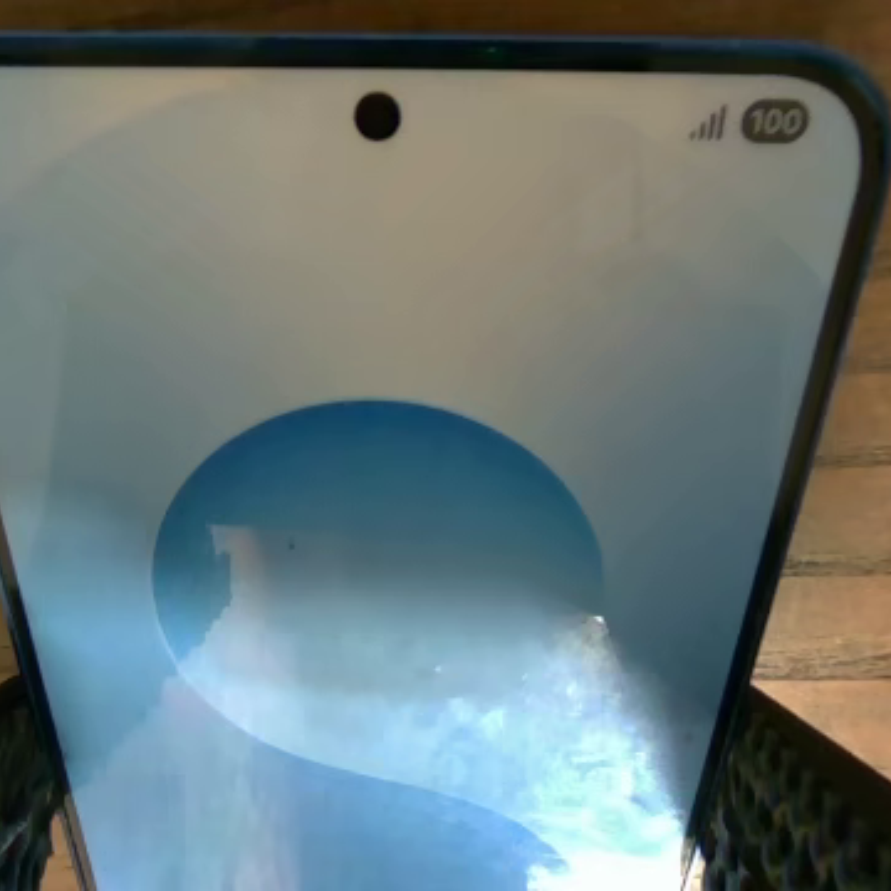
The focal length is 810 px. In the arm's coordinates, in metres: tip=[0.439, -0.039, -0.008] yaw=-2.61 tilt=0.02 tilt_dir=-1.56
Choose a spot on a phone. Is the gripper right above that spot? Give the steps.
Phone: pixel (392, 298)
Going straight down, the gripper lands at: (382, 730)
Offset right in the picture ≈ 0.001 m
Offset up in the picture ≈ 0.054 m
Picture right, in the arm's axes = (cos(yaw), sin(yaw)) = (cos(-2.61), sin(-2.61)) = (-0.862, -0.507)
Picture up, in the arm's axes = (-sin(yaw), cos(yaw)) = (0.507, -0.862)
Move = offset right * picture right + offset up * picture up = 0.001 * (-0.862, -0.507) + 0.054 * (0.507, -0.862) = (0.027, -0.047) m
New position = tip + move = (0.439, -0.039) + (0.027, -0.047) = (0.466, -0.086) m
Distance to move = sqrt(0.027^2 + (-0.047)^2) = 0.054 m
Lined up (within 0.02 m)? 0.054 >= 0.02, so no
